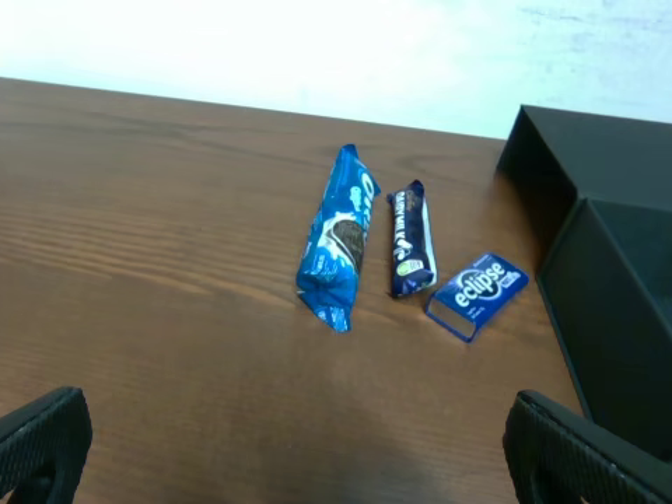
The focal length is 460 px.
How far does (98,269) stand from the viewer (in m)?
0.329

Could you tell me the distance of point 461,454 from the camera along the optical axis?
0.851ft

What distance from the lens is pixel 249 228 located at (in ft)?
1.285

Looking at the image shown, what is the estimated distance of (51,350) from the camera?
27.1cm

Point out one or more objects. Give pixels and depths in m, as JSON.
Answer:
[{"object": "container", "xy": [647, 303], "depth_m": 0.255}]

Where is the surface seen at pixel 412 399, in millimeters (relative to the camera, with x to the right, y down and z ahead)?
(46, 90, 282)

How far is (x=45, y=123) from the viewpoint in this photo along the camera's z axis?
501 millimetres

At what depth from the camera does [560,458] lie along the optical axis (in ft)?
0.263

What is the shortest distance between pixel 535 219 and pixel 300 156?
24.7 cm

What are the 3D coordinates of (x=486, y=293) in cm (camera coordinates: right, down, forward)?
(10.5, 2.9, 33.2)

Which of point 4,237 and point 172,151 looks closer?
point 4,237

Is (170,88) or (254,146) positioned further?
(170,88)

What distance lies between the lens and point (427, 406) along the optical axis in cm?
28.0

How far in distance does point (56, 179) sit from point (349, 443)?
14.38 inches

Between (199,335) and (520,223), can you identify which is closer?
(199,335)

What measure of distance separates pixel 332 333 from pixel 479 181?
0.936ft

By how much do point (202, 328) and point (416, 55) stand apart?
1.484ft

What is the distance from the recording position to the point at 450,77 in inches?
23.48
